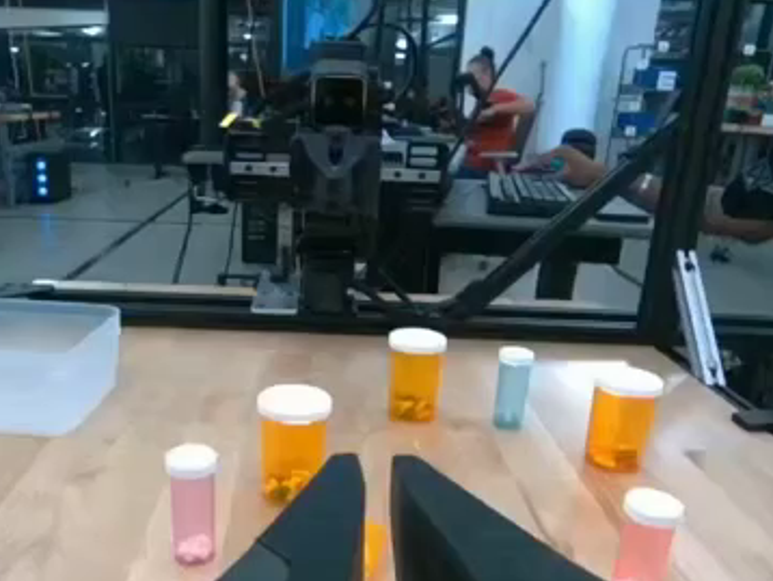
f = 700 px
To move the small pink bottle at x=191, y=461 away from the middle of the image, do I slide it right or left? Left.
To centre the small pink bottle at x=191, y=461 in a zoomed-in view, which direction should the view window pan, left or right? Left.
